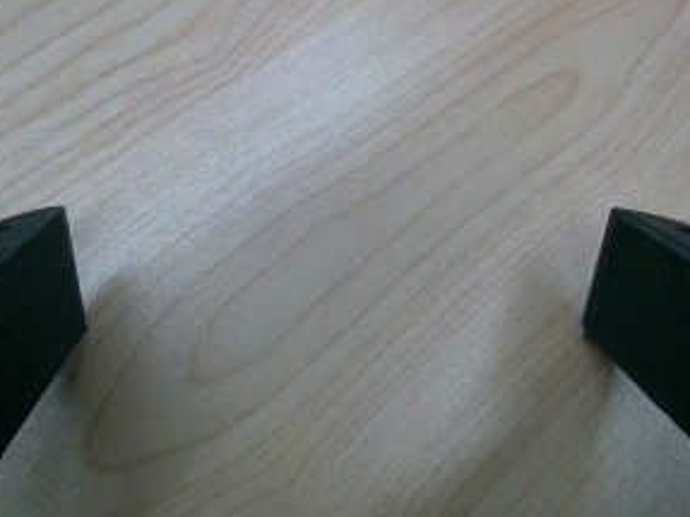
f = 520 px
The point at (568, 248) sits 0.106 m from the camera.
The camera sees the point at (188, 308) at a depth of 0.094 m.
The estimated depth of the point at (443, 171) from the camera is 0.109 m.
